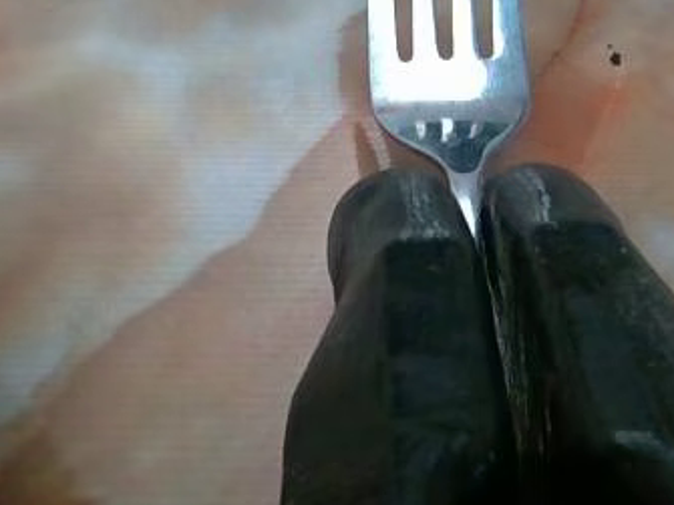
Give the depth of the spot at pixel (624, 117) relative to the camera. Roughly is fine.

14 centimeters

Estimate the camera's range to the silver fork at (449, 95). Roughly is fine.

13 centimeters

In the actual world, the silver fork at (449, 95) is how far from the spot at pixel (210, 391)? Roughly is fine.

6 centimeters

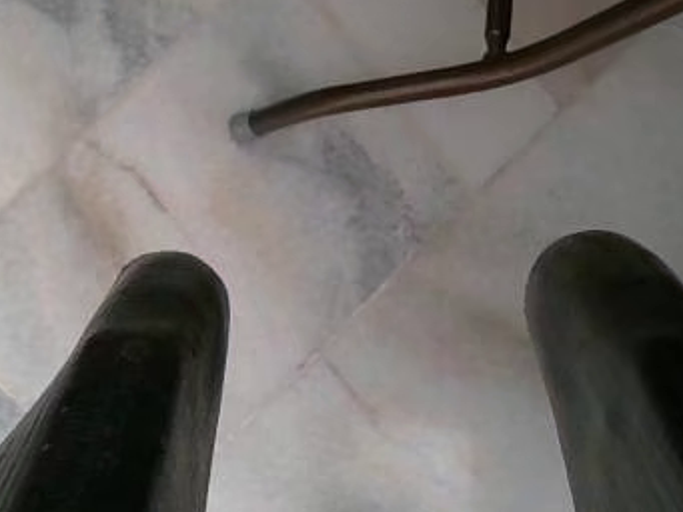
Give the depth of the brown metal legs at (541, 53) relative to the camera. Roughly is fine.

52 centimeters

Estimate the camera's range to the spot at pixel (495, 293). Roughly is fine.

68 centimeters

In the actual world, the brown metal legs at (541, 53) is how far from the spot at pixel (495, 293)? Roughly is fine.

23 centimeters

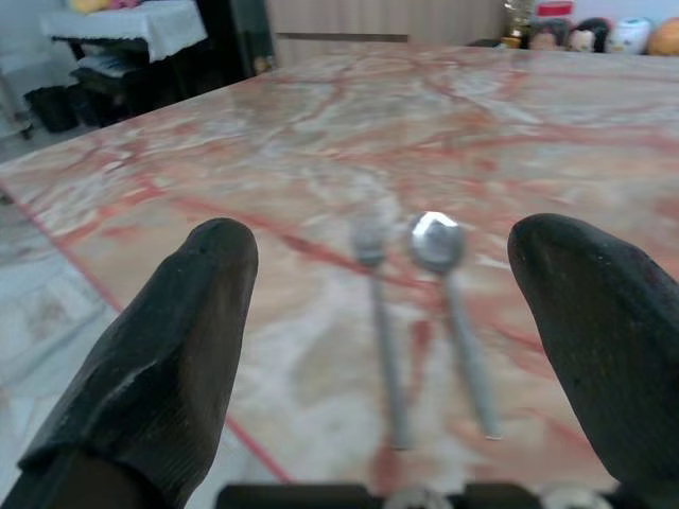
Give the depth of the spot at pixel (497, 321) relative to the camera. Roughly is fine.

26 centimeters

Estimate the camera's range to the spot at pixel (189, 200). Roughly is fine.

45 centimeters

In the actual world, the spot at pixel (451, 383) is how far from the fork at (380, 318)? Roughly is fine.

6 centimeters

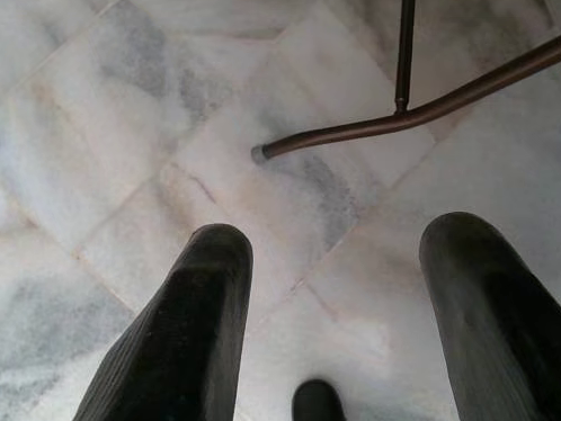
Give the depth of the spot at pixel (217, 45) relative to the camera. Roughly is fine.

76 centimeters

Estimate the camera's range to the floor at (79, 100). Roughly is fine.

74 centimeters

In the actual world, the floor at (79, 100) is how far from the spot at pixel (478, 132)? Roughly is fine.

63 centimeters

